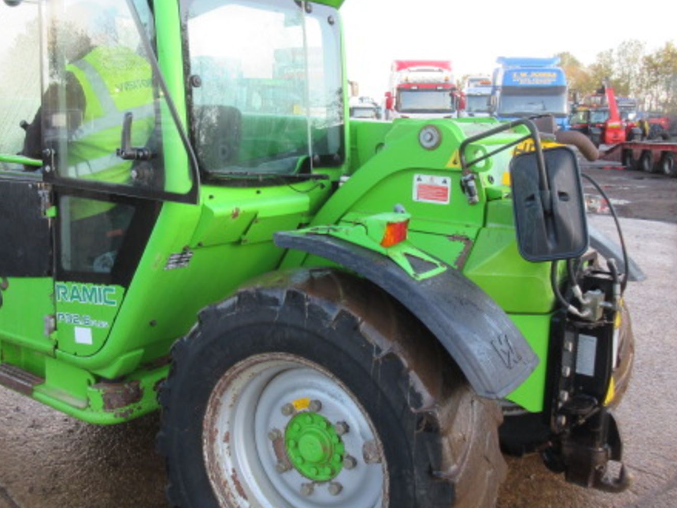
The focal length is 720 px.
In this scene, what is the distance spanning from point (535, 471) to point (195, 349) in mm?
1934

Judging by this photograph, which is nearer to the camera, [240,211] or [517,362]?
[517,362]

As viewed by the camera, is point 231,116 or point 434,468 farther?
point 231,116

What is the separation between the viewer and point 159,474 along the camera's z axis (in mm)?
3319

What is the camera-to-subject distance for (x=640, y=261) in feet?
28.1

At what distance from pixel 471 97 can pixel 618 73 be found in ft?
114

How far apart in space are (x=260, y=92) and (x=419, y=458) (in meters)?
1.65

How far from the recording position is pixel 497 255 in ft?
8.41

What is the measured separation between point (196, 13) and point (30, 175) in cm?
100

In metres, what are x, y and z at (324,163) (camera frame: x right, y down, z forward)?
(-0.07, -0.42, 3.30)

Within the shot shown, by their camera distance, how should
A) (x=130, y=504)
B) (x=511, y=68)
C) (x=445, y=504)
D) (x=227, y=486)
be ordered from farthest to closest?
(x=511, y=68), (x=130, y=504), (x=227, y=486), (x=445, y=504)

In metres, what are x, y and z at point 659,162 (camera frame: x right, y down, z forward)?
(8.94, -2.56, 20.66)

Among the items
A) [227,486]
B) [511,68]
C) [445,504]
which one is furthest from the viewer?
[511,68]

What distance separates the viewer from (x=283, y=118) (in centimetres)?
312

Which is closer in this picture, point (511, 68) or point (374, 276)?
point (374, 276)

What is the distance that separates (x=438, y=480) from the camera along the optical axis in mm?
2062

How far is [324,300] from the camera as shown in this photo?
2.23m

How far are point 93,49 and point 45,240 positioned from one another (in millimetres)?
809

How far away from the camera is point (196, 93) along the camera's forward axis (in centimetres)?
265

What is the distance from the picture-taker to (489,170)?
8.81 feet

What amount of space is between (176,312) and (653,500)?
2.27 meters

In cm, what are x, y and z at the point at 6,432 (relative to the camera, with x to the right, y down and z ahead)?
(-174, 94, 372)

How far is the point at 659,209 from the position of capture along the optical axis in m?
13.5
